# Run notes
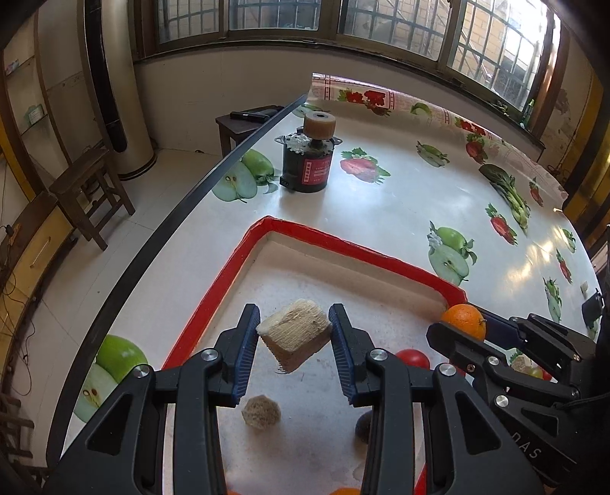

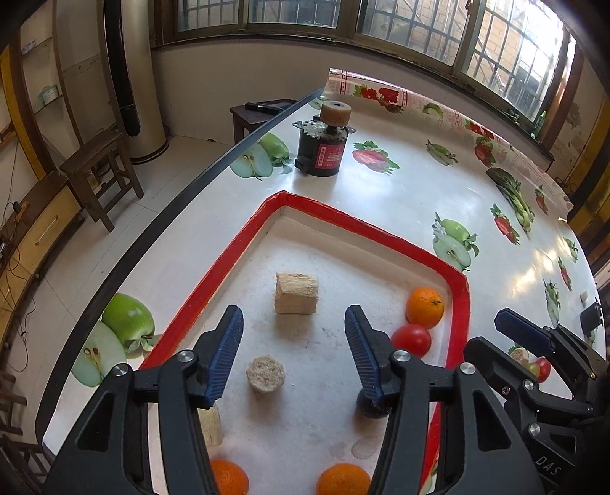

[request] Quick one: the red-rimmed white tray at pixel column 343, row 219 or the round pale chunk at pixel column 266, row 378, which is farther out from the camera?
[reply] the red-rimmed white tray
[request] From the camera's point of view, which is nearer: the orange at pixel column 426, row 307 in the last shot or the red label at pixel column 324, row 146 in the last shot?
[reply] the orange
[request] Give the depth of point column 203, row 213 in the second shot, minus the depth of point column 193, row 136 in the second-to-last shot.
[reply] -132.2 cm
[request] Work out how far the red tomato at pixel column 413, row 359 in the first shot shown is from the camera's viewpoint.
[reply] 13.4 cm
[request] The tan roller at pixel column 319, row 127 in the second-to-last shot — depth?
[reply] 21.4 cm
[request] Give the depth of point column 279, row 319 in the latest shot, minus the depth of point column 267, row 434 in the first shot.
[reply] 4.9 cm
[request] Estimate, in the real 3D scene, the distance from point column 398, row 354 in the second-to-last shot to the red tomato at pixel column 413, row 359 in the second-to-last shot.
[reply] 1.2 cm
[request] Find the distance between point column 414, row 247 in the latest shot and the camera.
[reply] 19.2 cm
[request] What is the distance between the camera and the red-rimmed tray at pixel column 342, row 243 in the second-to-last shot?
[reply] 19.4 cm
